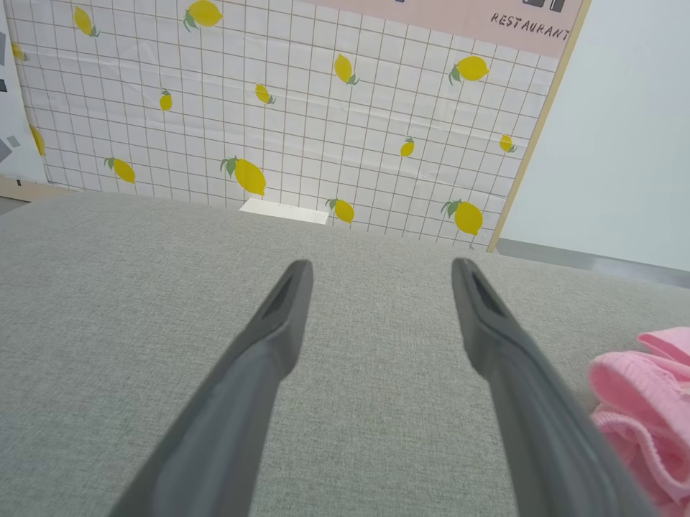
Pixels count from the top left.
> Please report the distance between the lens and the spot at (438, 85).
The spot at (438, 85) sits about 76.2 cm away.
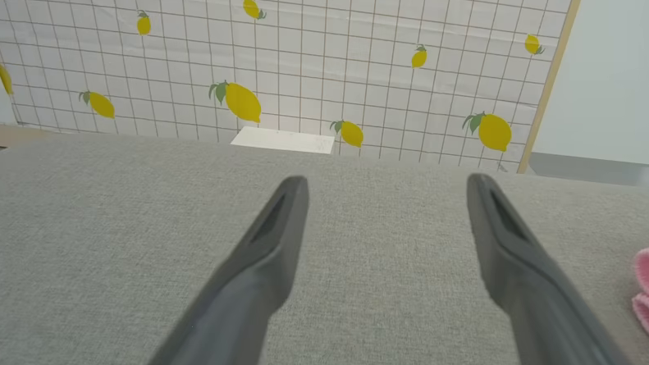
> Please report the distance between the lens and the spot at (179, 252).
The spot at (179, 252) sits about 29.4 cm away.
